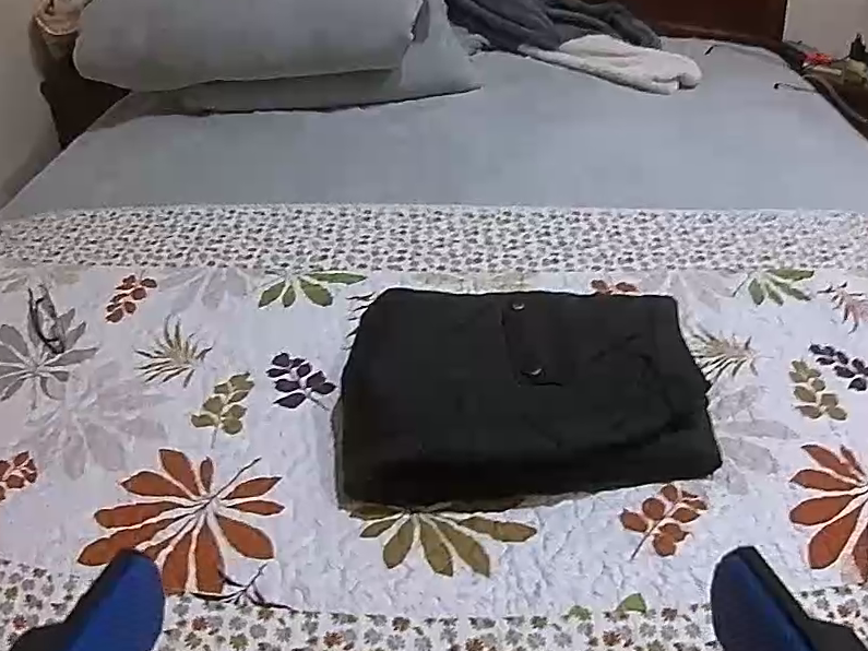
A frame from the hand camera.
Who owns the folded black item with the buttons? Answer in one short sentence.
I can't tell from the photo who owns it.
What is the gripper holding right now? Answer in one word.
Nothing
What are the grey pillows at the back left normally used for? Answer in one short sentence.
They are used to support the head while resting or sleeping.
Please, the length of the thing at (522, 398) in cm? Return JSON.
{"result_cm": 32.8}
